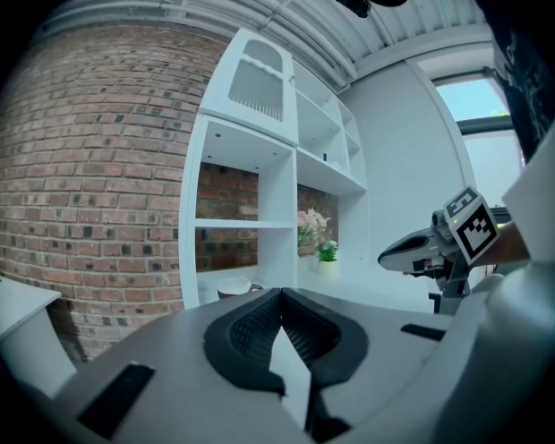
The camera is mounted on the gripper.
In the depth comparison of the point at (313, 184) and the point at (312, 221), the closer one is the point at (312, 221).
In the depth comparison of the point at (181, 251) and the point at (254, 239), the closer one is the point at (181, 251).
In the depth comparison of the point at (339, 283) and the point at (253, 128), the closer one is the point at (253, 128).
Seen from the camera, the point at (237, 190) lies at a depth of 612 millimeters.
